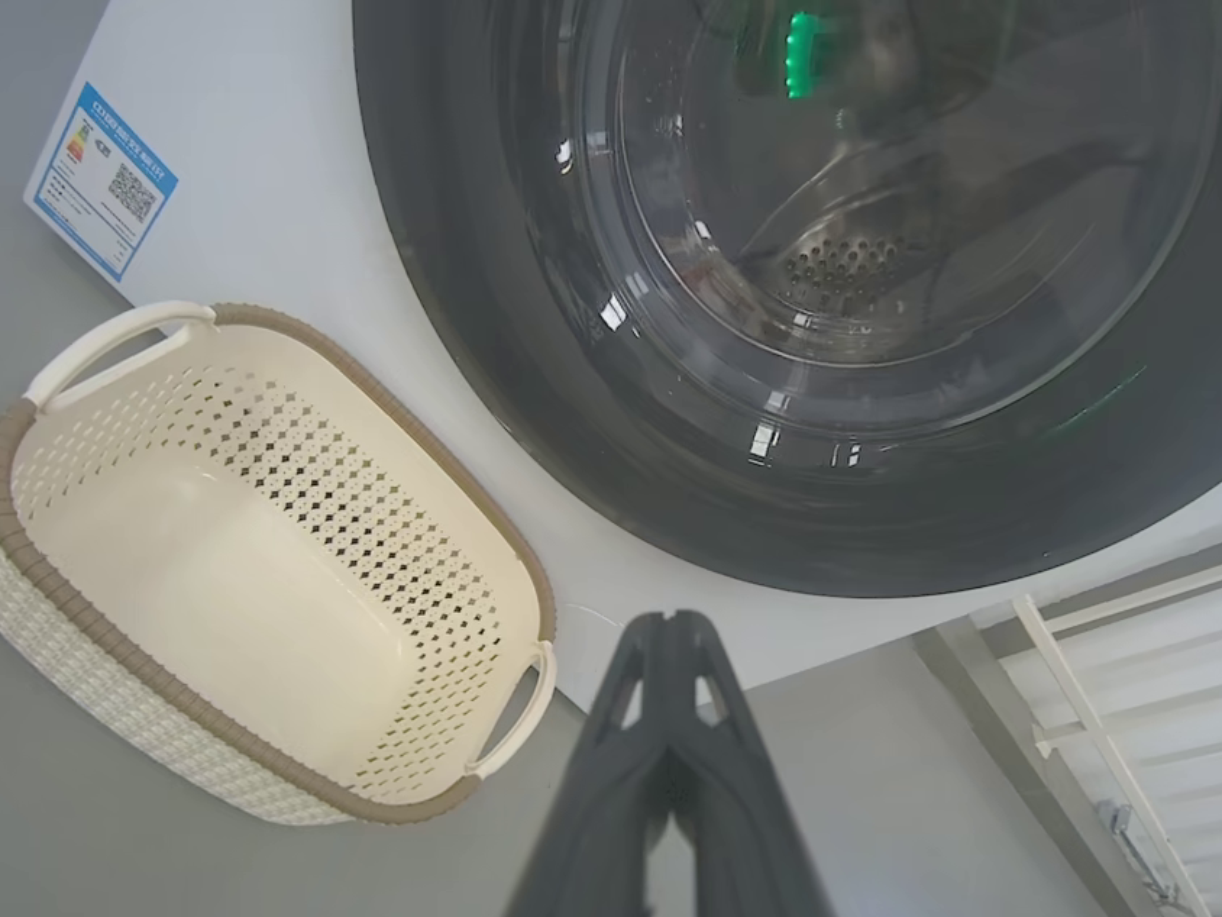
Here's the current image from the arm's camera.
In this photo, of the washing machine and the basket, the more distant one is the basket.
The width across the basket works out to 28 centimeters.
